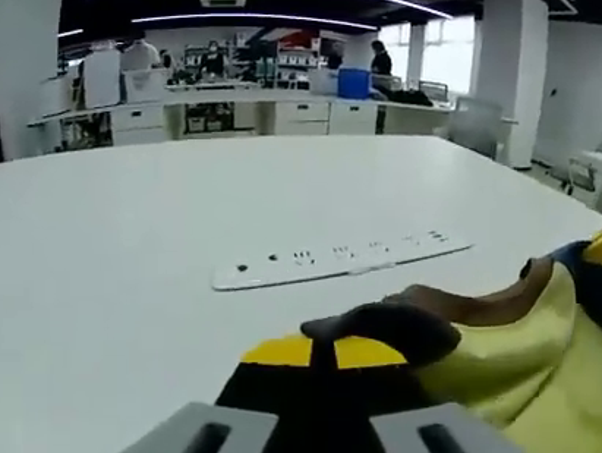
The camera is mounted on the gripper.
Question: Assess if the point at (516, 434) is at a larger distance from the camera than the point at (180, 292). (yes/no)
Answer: no

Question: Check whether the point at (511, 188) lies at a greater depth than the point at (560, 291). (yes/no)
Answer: yes

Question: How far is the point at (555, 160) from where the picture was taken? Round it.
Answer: about 341 cm

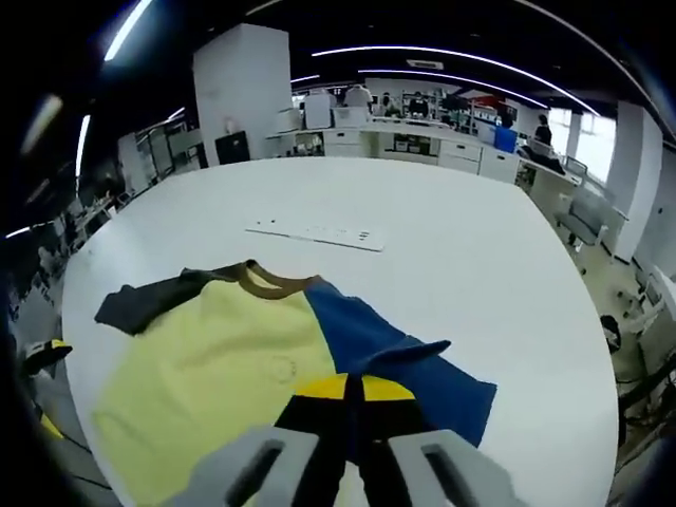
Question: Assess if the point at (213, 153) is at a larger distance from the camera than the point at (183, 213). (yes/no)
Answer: yes

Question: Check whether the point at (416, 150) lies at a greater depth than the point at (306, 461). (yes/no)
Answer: yes

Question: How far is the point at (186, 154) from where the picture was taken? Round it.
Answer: about 367 cm

